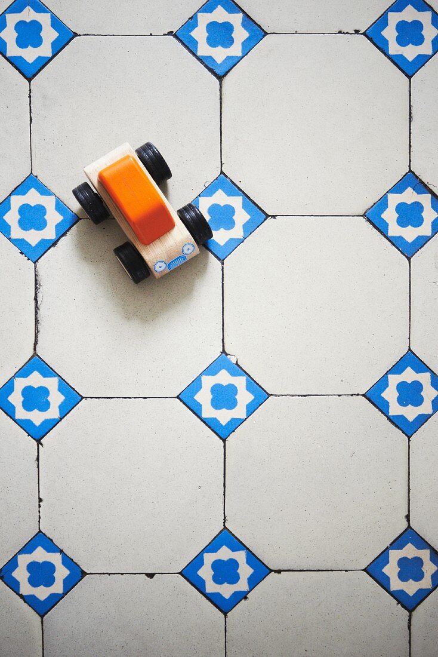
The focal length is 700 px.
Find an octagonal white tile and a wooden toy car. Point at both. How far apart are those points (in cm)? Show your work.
Octagonal white tile: pixel (315, 124), depth: about 59.7 cm
Wooden toy car: pixel (142, 211), depth: about 55.3 cm
Difference in the image plane: about 16.4 cm
Depth difference = 59.7 - 55.3 = 4.4 cm
Straight-line distance = sqrt(difference in the image plane^2 + depth difference^2) = sqrt(16.4^2 + 4.4^2) = 17.0 cm
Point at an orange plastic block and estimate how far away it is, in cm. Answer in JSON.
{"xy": [137, 199], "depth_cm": 55.3}
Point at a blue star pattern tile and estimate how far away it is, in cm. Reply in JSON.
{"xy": [225, 571], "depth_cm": 59.9}
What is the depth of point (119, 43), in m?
0.59
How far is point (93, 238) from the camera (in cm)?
59.3
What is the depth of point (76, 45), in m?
0.59
